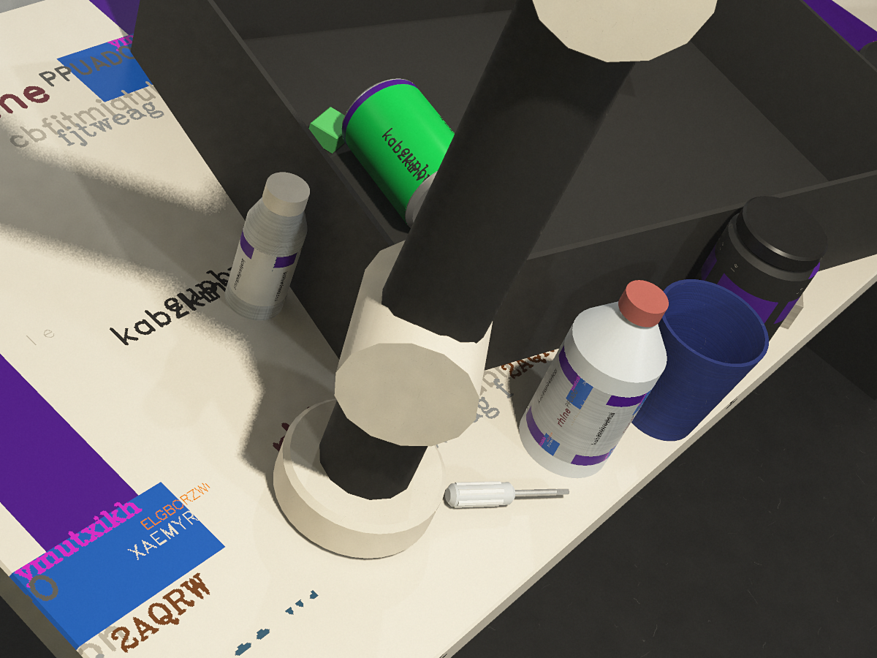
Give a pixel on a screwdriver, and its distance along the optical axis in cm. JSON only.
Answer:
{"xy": [490, 493], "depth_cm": 93.7}

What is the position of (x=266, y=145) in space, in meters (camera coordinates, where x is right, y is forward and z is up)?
(-0.125, 1.017, 0.134)

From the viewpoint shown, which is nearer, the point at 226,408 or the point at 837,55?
the point at 226,408

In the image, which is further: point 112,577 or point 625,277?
point 625,277

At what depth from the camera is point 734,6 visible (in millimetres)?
1403

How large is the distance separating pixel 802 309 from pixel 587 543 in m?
0.97

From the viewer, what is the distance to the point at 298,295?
1027mm

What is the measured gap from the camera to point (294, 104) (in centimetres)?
118.0

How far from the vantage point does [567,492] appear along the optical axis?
3.169 ft

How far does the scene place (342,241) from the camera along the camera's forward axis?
0.96m

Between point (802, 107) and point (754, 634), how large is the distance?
1000mm

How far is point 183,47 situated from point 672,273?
1.380ft

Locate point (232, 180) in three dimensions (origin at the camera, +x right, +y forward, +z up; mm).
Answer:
(-158, 1071, 114)

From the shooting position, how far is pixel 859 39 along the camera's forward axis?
1.59 metres

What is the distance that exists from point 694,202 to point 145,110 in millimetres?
491

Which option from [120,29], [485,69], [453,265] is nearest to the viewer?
[485,69]

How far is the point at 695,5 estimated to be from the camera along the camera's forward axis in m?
0.60

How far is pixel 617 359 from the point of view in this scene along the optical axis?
914mm

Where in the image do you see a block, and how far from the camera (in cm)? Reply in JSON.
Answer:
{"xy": [328, 129], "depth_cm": 114.3}
